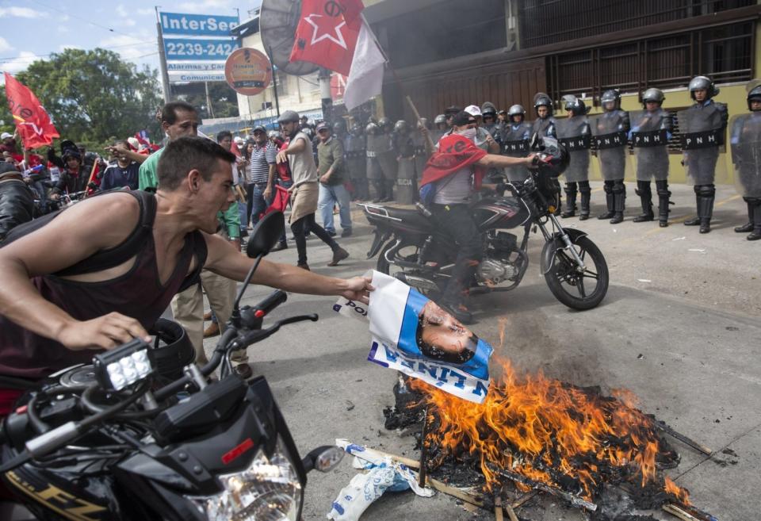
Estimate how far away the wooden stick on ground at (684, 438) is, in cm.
315.0
